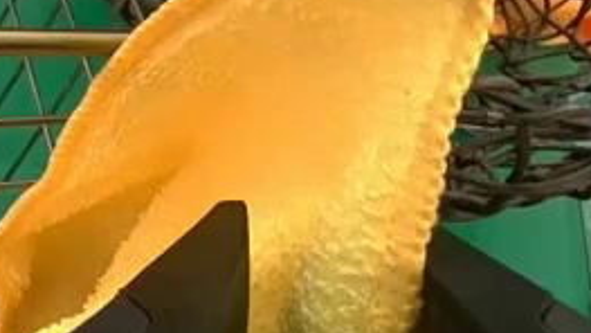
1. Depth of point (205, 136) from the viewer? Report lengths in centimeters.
About 11.2 centimeters
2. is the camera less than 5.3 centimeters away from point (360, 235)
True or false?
False
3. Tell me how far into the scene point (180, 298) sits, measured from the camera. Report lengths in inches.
About 2.9 inches
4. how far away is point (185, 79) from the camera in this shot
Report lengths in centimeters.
About 10.8 centimeters
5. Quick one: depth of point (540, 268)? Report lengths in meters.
About 0.350 meters
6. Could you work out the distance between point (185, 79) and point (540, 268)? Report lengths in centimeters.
About 28.0 centimeters
